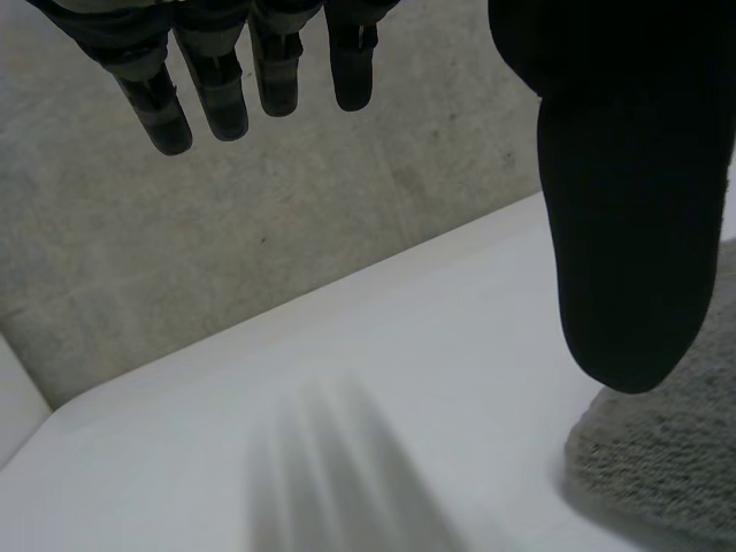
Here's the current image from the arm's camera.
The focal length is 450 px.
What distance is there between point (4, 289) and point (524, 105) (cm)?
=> 80.3
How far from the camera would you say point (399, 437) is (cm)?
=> 28.9
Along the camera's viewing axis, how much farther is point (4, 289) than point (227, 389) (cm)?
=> 12.0
